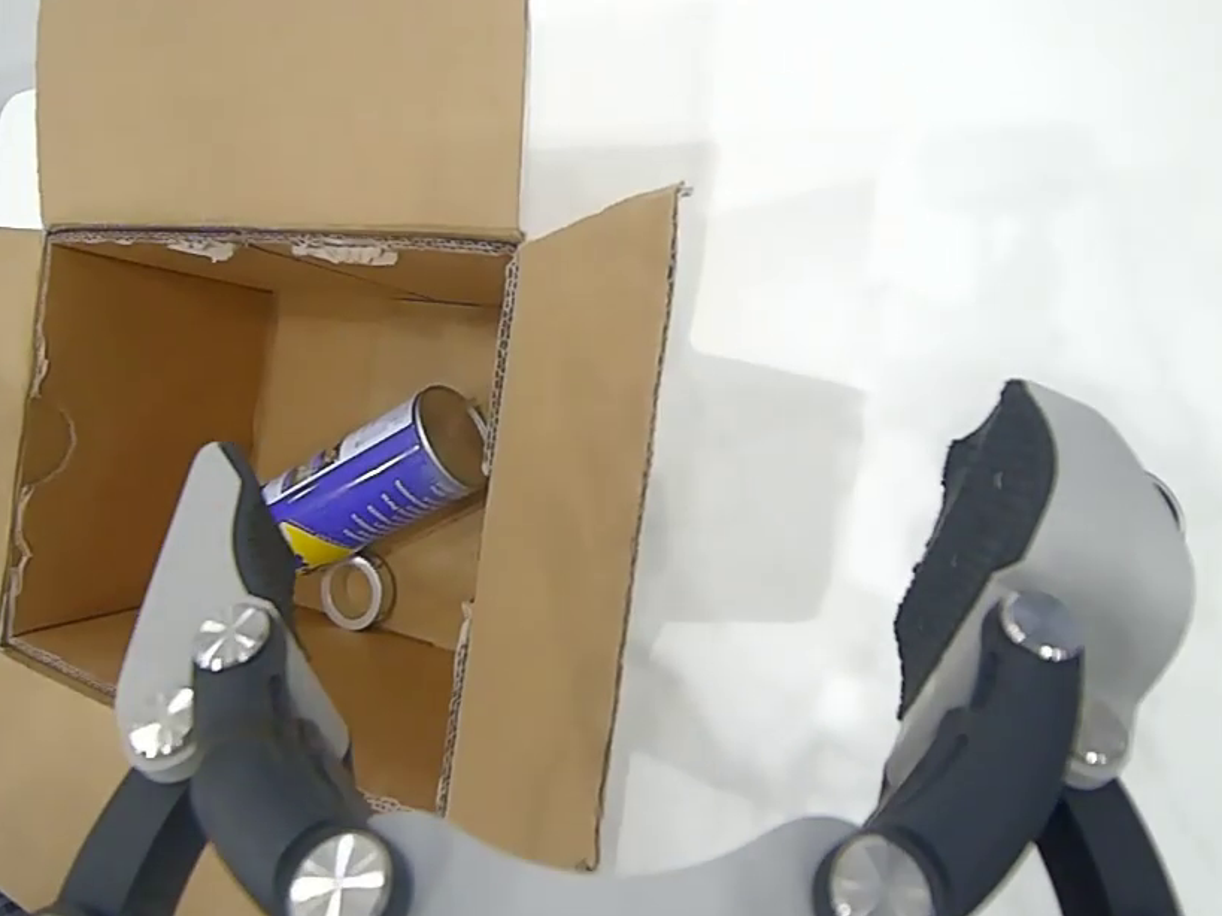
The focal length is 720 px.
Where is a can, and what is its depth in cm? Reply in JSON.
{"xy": [403, 464], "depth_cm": 39.2}
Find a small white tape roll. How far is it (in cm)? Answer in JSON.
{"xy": [376, 579], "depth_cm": 46.0}
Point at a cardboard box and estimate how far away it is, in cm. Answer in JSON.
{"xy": [278, 136], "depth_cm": 30.3}
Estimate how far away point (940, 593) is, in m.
0.087
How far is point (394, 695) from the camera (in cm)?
38.7
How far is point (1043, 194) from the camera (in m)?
0.342
